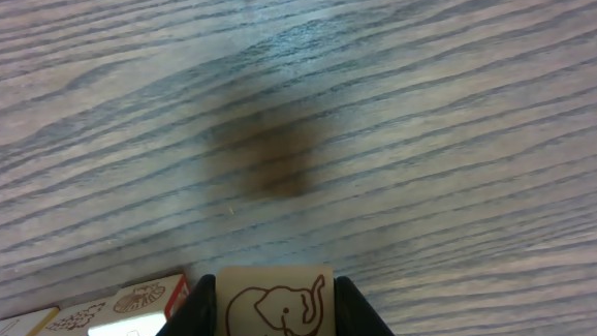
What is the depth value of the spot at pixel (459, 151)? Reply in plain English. Depth: 14.9 cm.
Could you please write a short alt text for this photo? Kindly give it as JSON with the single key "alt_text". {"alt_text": "View from above of a wood-grain surface, with a block bearing a dark line drawing between black gripper fingers at the bottom edge and other small printed items beside it."}
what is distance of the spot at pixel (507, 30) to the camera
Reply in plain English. Roughly 14.1 cm from the viewpoint.
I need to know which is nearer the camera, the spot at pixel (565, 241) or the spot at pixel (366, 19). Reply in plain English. It looks like the spot at pixel (366, 19) is nearer.
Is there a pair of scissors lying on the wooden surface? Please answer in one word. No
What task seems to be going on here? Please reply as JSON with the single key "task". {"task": "Handling a block with a line drawing on it, which seems to be held between the gripper's black fingers, perhaps to pick it up or place it near the other small items"}
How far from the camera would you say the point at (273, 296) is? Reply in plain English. 8.2 cm or so.
